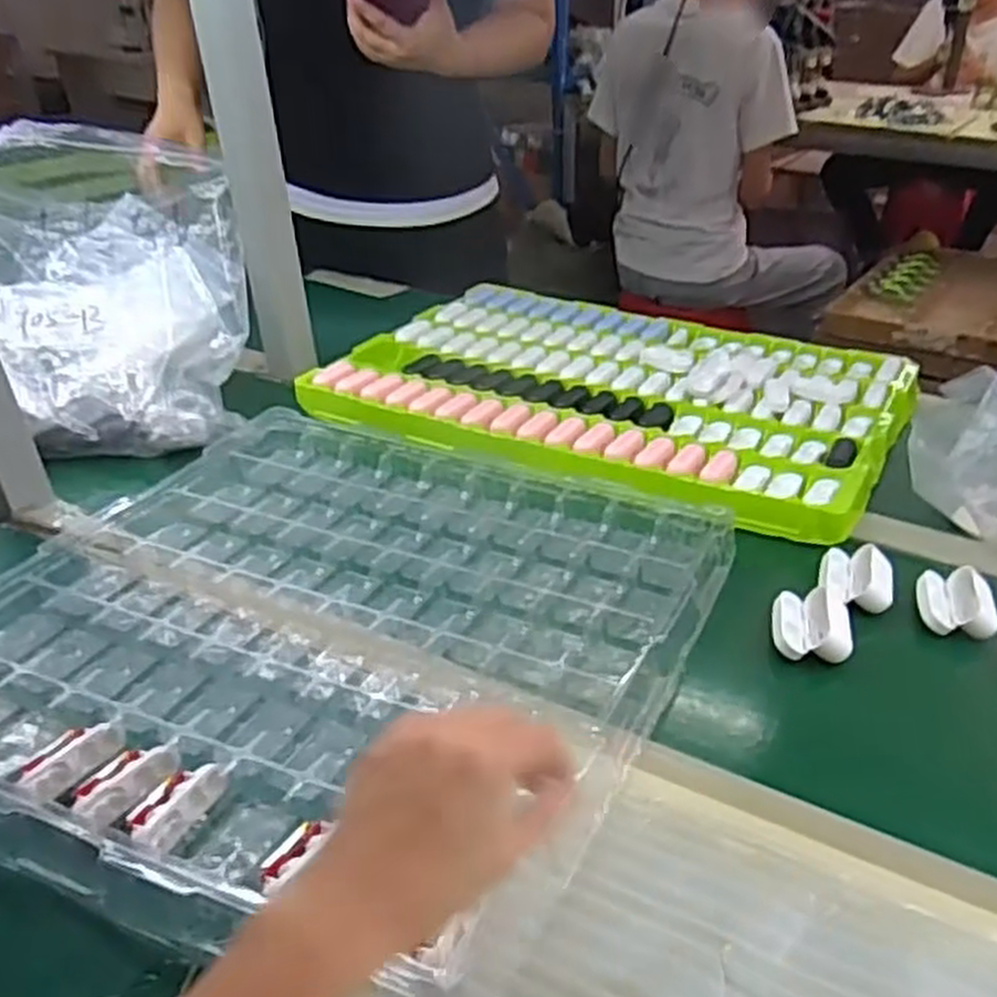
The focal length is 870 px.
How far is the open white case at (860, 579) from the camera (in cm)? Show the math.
Endpoints: (817, 579), (893, 579)
Physical size: about 6.0 cm
Size in pixels = 893 - 817 = 76 px
Distance from the camera = focal length * physical size / size in pixels = 870 * 6.0 / 76 = 68.7 cm
